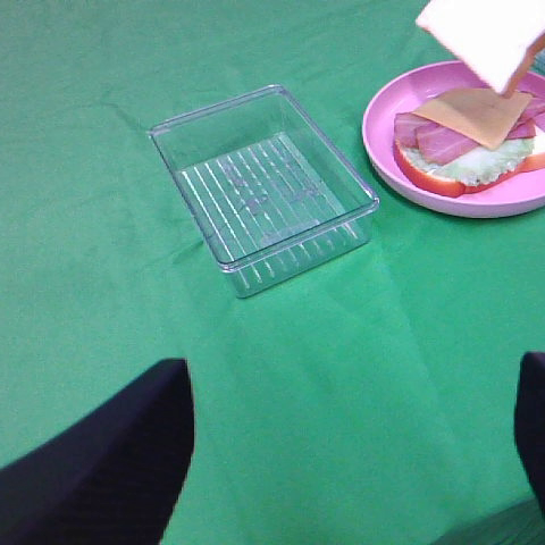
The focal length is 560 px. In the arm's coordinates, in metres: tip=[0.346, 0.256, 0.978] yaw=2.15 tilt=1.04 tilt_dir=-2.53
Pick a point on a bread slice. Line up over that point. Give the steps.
Bread slice: at (496, 36)
Spot straight below the gripper: below the image
Error right in the image ≈ 0.108 m
Error up in the image ≈ 0.345 m
Image right, in the arm's axes = (cos(yaw), sin(yaw)) = (cos(2.15), sin(2.15)) = (-0.547, 0.837)
Image up, in the arm's axes = (-sin(yaw), cos(yaw)) = (-0.837, -0.547)
Move = error right × image right + error up × image up = 0.108 × (-0.547, 0.837) + 0.345 × (-0.837, -0.547) = (-0.348, -0.098) m
Goal = tip + move = (0.346, 0.256) + (-0.348, -0.098) = (-0.002, 0.158) m
Length of the move = √((-0.348)² + (-0.098)²) = 0.362 m
Lined up before the move (within 0.02 m)? 0.362 ≥ 0.02, so no
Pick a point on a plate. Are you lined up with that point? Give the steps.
Plate: at (527, 192)
Spot straight below the gripper: below the image
Error right in the image ≈ 0.150 m
Error up in the image ≈ 0.297 m
Image right, in the arm's axes = (cos(yaw), sin(yaw)) = (cos(2.15), sin(2.15)) = (-0.547, 0.837)
Image up, in the arm's axes = (-sin(yaw), cos(yaw)) = (-0.837, -0.547)
Move = error right × image right + error up × image up = 0.150 × (-0.547, 0.837) + 0.297 × (-0.837, -0.547) = (-0.331, -0.037) m
Goal = tip + move = (0.346, 0.256) + (-0.331, -0.037) = (0.015, 0.219) m
Length of the move = √((-0.331)² + (-0.037)²) = 0.333 m
Lined up (within 0.02 m)? 0.333 ≥ 0.02, so no
